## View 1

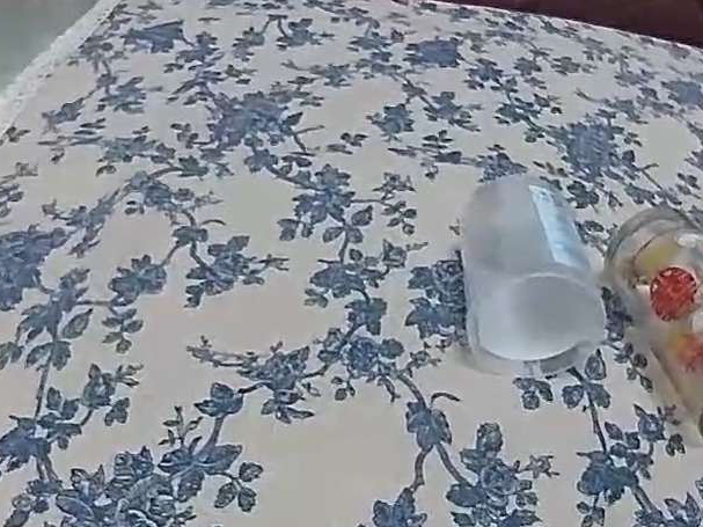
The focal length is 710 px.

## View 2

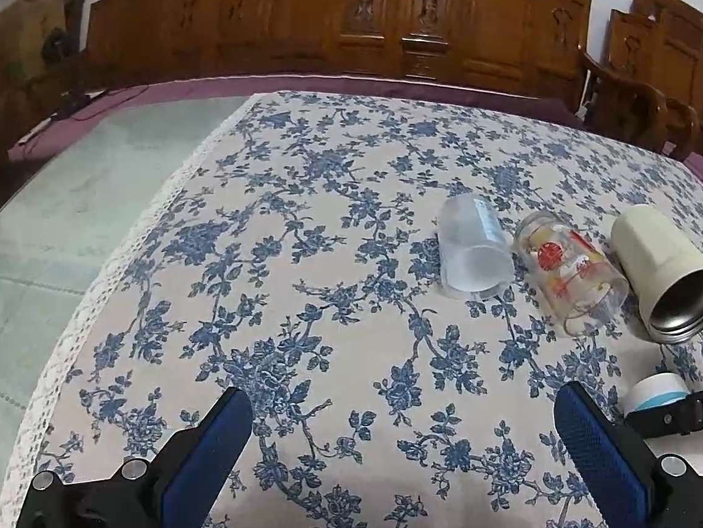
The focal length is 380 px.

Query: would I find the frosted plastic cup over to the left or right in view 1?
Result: right
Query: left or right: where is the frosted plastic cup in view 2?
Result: right
